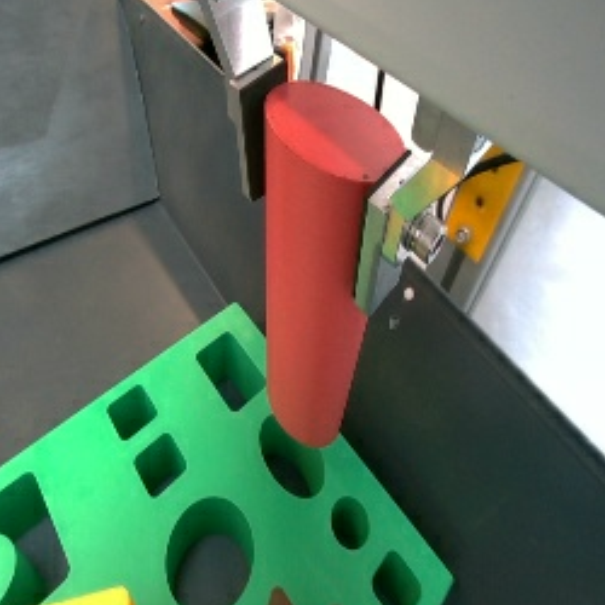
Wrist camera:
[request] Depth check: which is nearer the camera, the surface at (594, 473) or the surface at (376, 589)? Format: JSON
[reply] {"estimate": "surface at (594, 473)"}
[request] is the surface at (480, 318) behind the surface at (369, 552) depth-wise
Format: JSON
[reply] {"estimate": true}
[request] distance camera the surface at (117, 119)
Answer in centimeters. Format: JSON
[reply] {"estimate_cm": 44.9}
